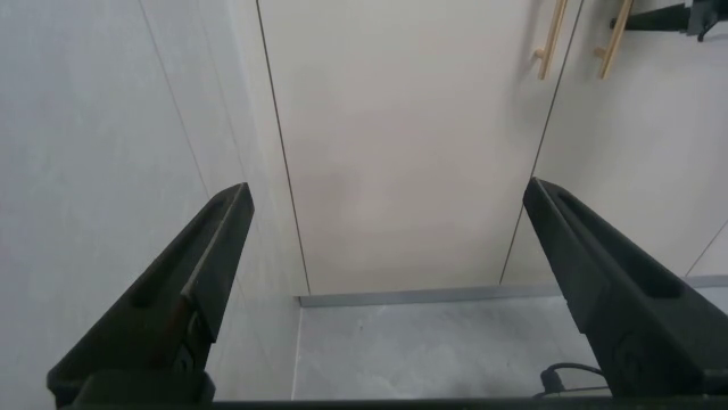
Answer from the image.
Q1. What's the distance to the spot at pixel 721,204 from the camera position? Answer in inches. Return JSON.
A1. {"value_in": 26.7}

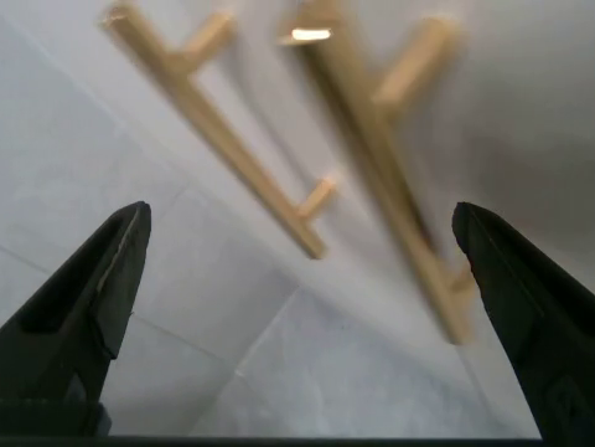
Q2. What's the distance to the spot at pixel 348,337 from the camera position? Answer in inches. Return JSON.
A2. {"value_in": 30.9}

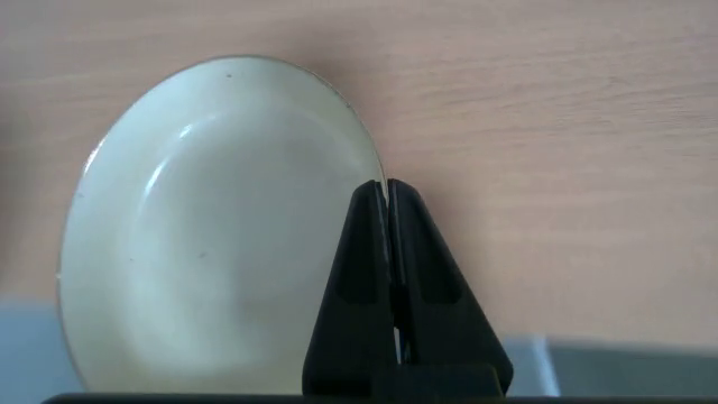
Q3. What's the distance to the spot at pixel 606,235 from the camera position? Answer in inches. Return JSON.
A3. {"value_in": 6.7}

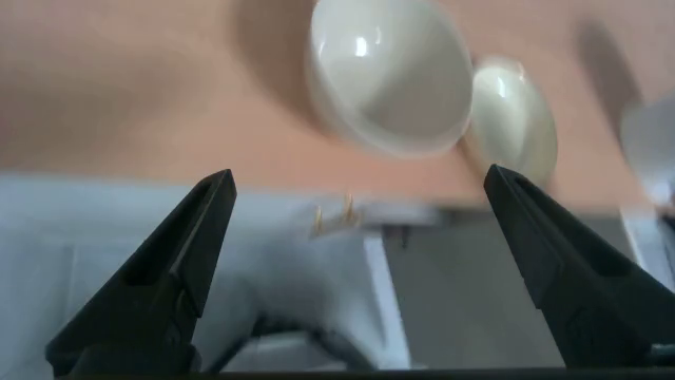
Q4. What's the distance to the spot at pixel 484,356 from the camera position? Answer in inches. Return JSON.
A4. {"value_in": 28.4}

